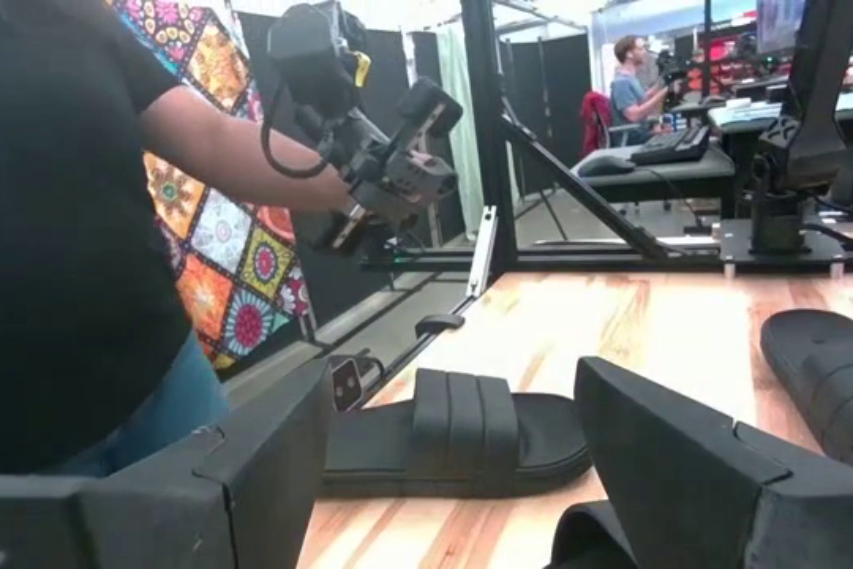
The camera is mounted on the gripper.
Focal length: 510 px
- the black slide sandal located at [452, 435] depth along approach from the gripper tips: 20.7 centimeters
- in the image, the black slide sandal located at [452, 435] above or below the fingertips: below
